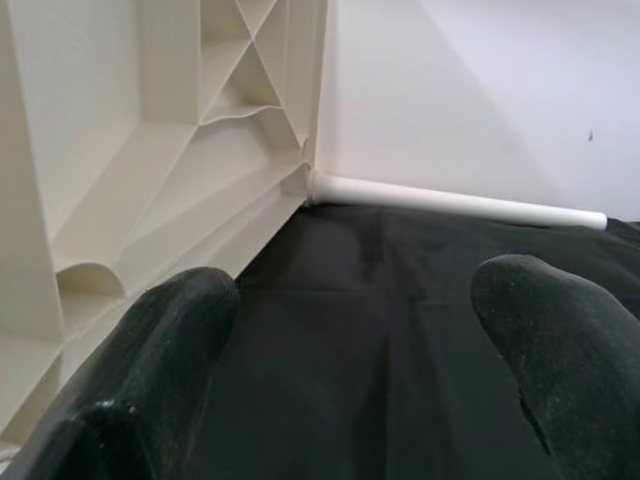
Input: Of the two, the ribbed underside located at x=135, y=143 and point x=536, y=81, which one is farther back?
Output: point x=536, y=81
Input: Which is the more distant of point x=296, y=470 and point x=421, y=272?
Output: point x=421, y=272
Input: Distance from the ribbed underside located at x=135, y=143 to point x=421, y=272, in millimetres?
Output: 242
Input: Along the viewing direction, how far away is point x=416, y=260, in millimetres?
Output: 385
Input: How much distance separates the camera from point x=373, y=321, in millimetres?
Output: 280
